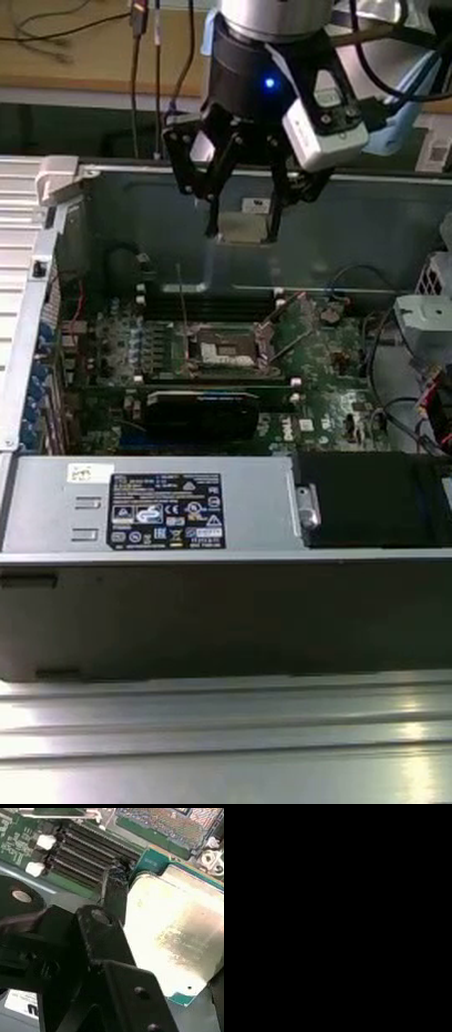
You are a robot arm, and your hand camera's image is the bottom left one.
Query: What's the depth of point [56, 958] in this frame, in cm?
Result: 11.0 centimetres
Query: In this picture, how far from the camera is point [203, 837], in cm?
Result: 27.3 centimetres
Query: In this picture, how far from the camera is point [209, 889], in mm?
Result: 143 millimetres
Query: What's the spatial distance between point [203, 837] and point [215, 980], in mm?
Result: 144 millimetres
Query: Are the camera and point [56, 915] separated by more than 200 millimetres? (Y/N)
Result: N
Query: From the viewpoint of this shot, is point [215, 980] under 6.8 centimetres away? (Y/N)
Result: N
